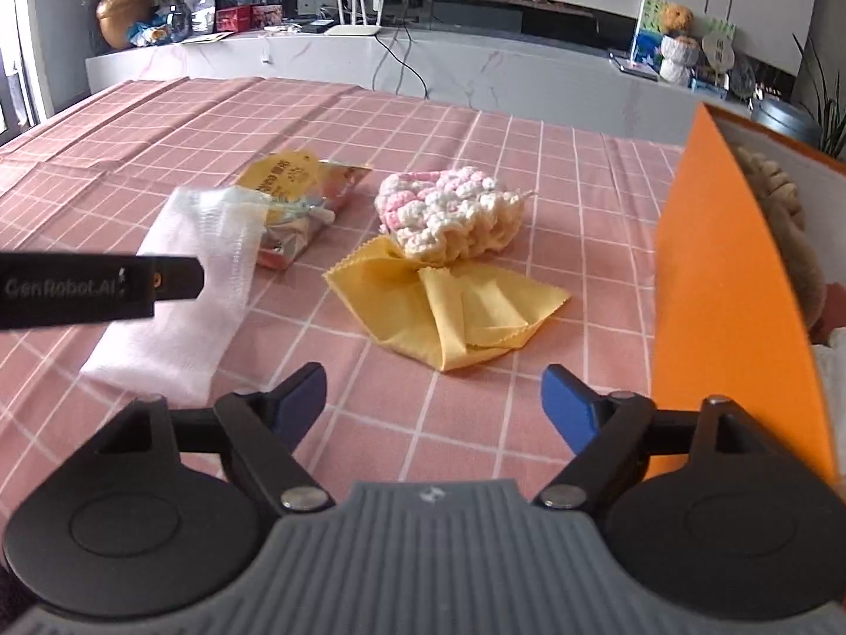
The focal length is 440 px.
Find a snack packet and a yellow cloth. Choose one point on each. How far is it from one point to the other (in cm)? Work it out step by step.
Snack packet: at (306, 188), depth ≈ 29.1 cm
Yellow cloth: at (457, 316), depth ≈ 22.9 cm
Gap in the image plane ≈ 12.8 cm
Depth gap = 29.1 - 22.9 = 6.2 cm
Straight-line distance = sqrt(gap in the image plane^2 + depth gap^2) = sqrt(12.8^2 + 6.2^2) = 14.2 cm
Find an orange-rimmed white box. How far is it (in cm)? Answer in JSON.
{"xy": [732, 335], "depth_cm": 12.9}
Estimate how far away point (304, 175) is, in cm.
29.6
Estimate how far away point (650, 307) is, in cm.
25.8
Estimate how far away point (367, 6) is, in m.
1.468
